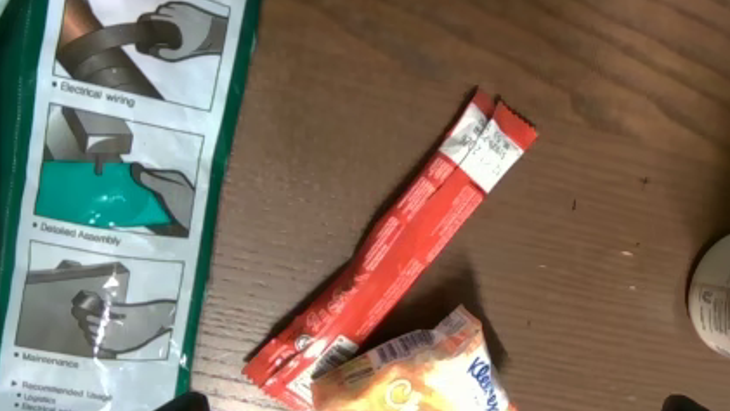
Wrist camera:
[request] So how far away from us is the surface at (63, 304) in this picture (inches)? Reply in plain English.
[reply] From the viewpoint of this photo, the surface at (63, 304) is 8.2 inches away.
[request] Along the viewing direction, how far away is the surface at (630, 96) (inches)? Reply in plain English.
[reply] From the viewpoint of this photo, the surface at (630, 96) is 9.8 inches away.
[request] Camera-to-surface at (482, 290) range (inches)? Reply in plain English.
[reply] The image puts the surface at (482, 290) at a depth of 9.9 inches.
